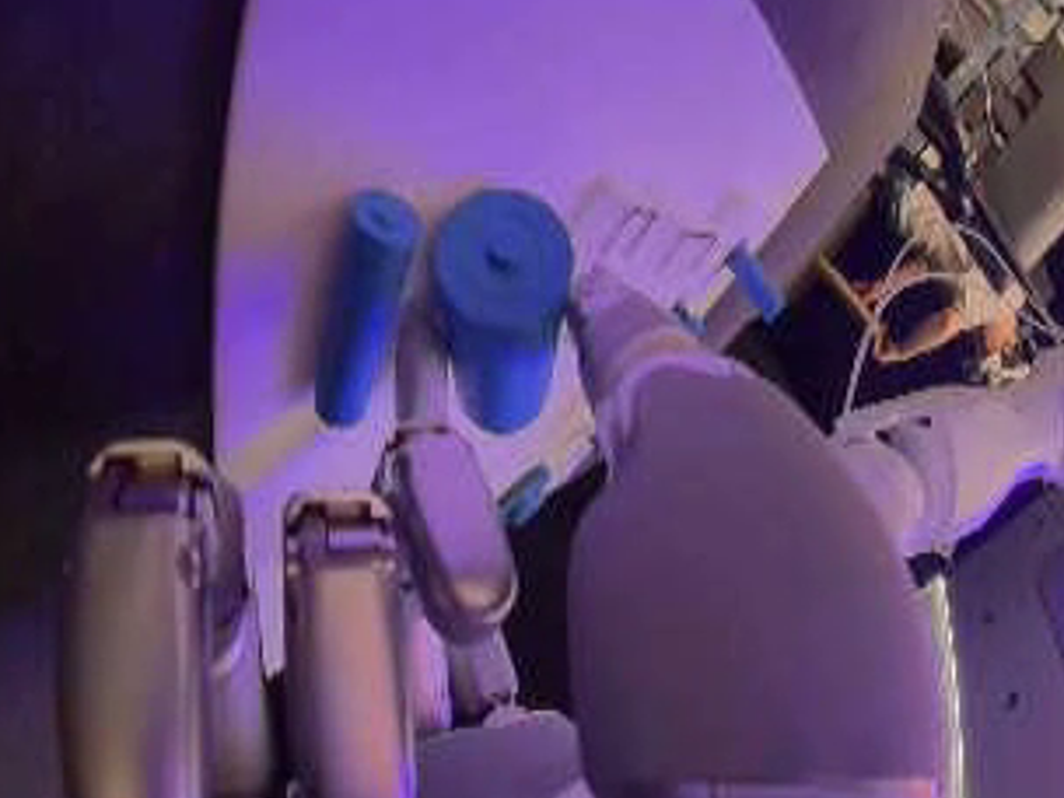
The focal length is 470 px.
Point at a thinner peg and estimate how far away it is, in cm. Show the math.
Position in the image: (365, 302)
Edges: (328, 425), (391, 192)
Apparent size = sqrt((391 - 328)^2 + (425 - 192)^2) = 241 px
Physical size ≈ 5.1 cm
Distance from the camera = focal length * physical size / apparent size = 470 * 5.1 / 241 = 9.9 cm
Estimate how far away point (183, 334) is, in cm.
8.1
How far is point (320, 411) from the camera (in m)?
0.115
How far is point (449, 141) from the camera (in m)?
0.092
